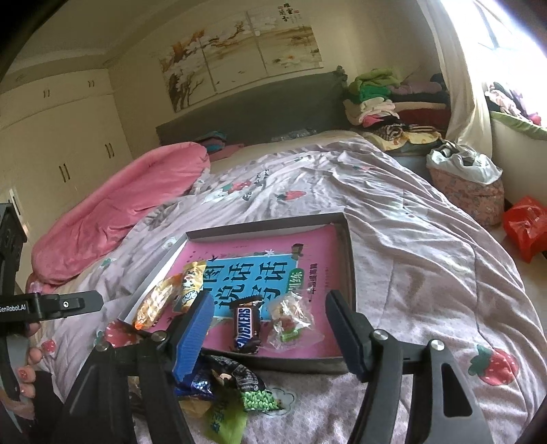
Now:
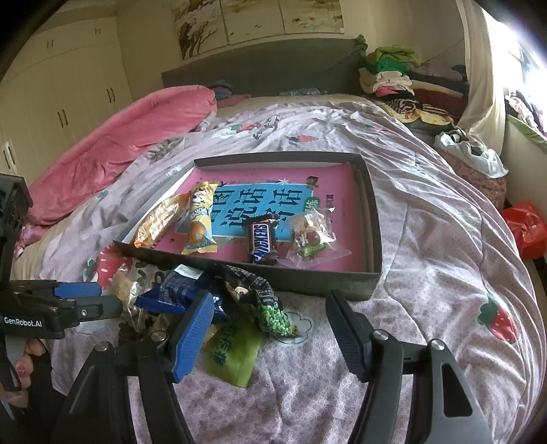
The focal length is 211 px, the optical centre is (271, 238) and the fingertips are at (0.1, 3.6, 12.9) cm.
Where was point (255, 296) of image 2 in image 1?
[236, 384]
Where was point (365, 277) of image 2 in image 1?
[337, 360]
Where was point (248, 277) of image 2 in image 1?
[230, 366]
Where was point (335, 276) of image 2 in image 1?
[309, 361]
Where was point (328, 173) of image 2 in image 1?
[314, 237]
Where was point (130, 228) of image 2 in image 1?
[131, 307]
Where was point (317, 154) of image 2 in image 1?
[302, 218]
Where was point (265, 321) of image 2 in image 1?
[243, 405]
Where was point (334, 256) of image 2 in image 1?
[308, 342]
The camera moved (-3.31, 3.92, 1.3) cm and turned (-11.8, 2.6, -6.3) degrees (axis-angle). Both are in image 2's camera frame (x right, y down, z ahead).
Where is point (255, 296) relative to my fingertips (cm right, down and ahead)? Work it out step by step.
Same point in image 1: (236, 384)
Lens distortion: too large to triangulate
Depth ~ 14.4 cm
Right of the camera = (x - centre x) * depth / focal length = (255 - 271) * 14.4 / 211 = -1.1 cm
Down from the camera = (y - centre y) * depth / focal length = (296 - 238) * 14.4 / 211 = 4.0 cm
Offset = (right, down, depth) - fingertips = (-1.1, 4.0, 14.4) - (0.1, 3.6, 12.9) = (-1.2, 0.4, 1.5) cm
Between the fingers? maybe
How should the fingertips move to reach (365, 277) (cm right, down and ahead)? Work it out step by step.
Same point in image 1: (337, 360)
Lens distortion: large, but it mostly cancels out here
With the camera's turn undone = (337, 360) rotated by (11.8, -2.6, 6.3) degrees = (311, 312)
Parallax in x = 311 - 365 = -54 px
Pixels from centre = 311 - 271 = 40 px
Depth = (focal length * move right - pixels from centre * move ahead) / parallax = (211 * (-3.31) - 40 * 1.3) / (-54) = (-698.41 - 52) / (-54) = -750.41 / (-54) = 13.9 cm
Right of the camera ~ 6.8 cm
Down from the camera ~ 2.8 cm
Offset = (right, down, depth) - fingertips = (6.8, 2.8, 13.9) - (0.1, 3.6, 12.9) = (6.7, -0.8, 1.0) cm
Between the fingers? no
